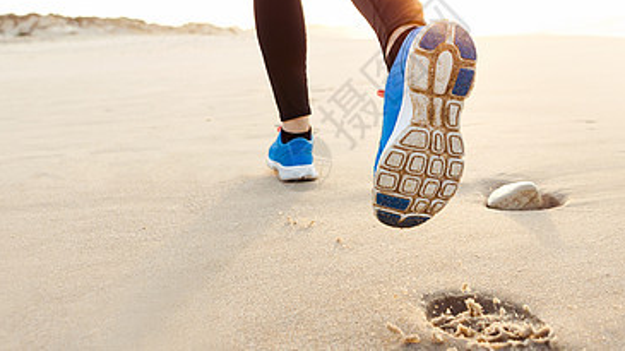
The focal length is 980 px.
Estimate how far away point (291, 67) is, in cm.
175.0
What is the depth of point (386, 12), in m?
1.24
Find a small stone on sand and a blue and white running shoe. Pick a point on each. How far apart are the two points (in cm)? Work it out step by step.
Small stone on sand: at (516, 197), depth ≈ 157.5 cm
Blue and white running shoe: at (423, 124), depth ≈ 118.5 cm
Offset across the image ≈ 21.4 cm
Depth offset = 157.5 - 118.5 = 39.0 cm
Straight-line distance = √(offset across the image² + depth offset²) = √(21.4² + 39.0²) = 44.5 cm
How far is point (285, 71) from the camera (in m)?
1.75
